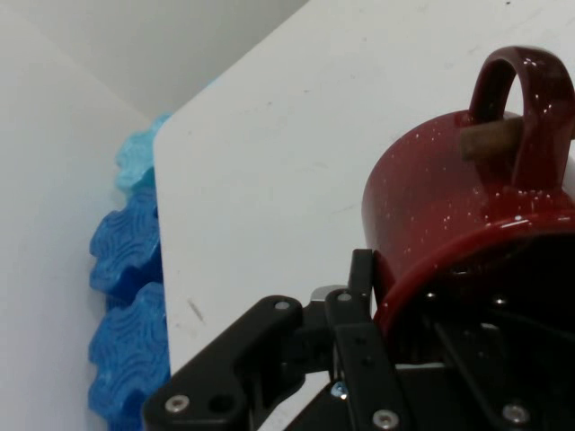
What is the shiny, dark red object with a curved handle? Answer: It is a mug.
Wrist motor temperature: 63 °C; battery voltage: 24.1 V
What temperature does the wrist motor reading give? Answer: 63 °C
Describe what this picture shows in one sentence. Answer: A black robotic gripper is at a glossy dark red mug lying on its side on a white surface, with wavy blue objects lined up beyond the surface's left edge.
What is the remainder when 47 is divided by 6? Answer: 5
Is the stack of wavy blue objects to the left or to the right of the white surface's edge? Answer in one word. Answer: Left
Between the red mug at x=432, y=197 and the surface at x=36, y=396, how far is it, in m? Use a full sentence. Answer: The estimated distance from the red mug at x=432, y=197 to the surface at x=36, y=396 is 0.48 m.
